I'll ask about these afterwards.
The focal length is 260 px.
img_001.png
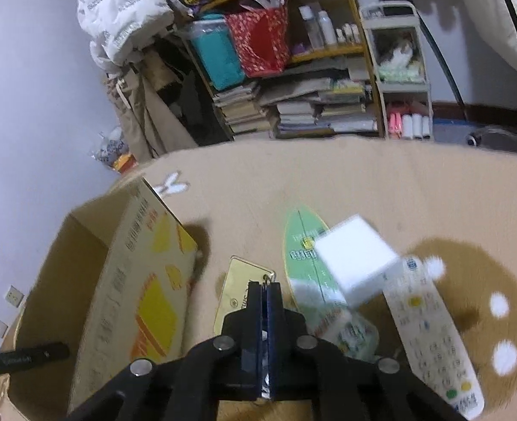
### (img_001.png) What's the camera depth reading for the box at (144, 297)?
Depth: 0.194 meters.

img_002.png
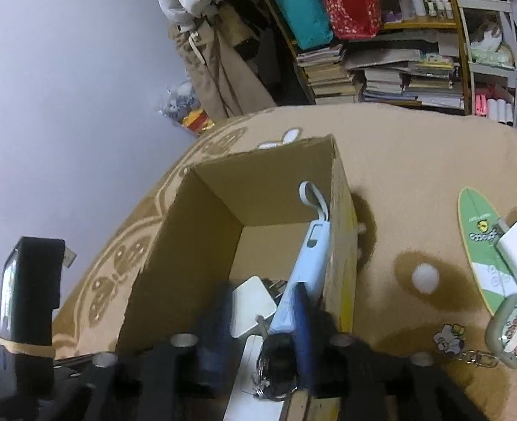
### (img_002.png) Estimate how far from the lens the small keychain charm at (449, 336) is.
Somewhere near 0.149 meters.

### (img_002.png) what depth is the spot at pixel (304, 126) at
Estimated at 0.413 meters.

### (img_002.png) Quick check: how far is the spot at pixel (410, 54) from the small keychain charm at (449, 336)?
Estimated: 0.960 meters.

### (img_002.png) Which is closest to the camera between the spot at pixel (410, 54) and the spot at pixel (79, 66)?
the spot at pixel (410, 54)

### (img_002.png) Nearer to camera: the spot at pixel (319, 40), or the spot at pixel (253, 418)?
Going with the spot at pixel (253, 418).

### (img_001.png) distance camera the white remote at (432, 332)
That's 0.139 meters.

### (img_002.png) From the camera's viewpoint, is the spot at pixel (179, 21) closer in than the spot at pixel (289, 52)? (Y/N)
Y

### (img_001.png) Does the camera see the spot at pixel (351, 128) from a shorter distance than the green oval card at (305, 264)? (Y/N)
N

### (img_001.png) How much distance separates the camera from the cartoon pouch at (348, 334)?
Approximately 0.161 meters.

